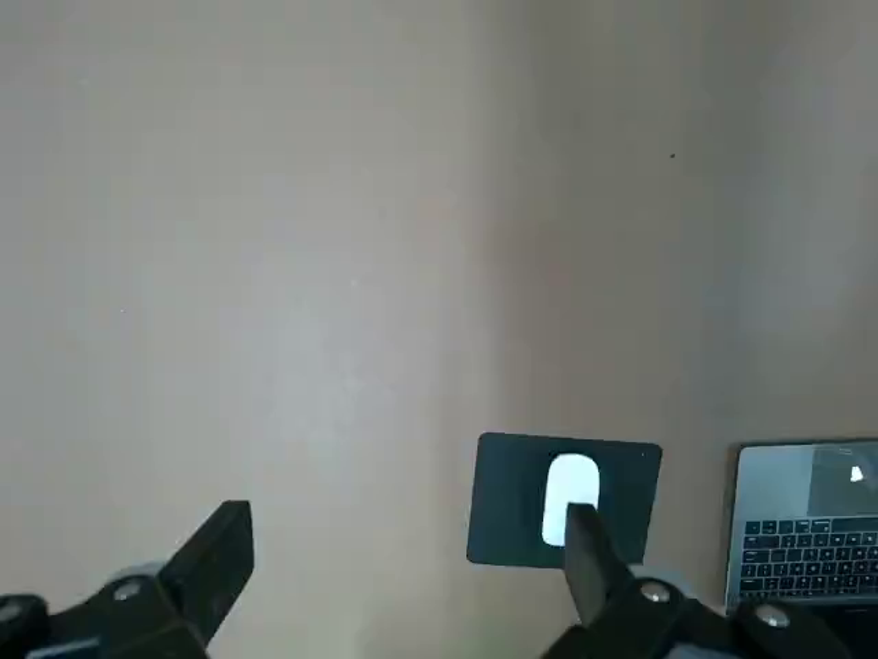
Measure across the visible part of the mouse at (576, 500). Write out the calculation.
Actual span: about 5.9 cm
Edges: (545, 497), (596, 503)
Apparent span = sqrt((596 - 545)^2 + (503 - 497)^2) = 51 px
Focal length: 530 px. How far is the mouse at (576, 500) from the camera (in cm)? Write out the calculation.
Distance from the camera = focal length * actual span / apparent span = 530 * 5.9 / 51 = 61.3 cm
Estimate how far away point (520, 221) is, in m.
0.543
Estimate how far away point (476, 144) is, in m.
0.527
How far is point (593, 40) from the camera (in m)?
0.509
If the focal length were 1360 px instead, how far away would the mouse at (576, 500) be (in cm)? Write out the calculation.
Distance from the camera = focal length * actual span / apparent span = 1360 * 5.9 / 51 = 157.3 cm
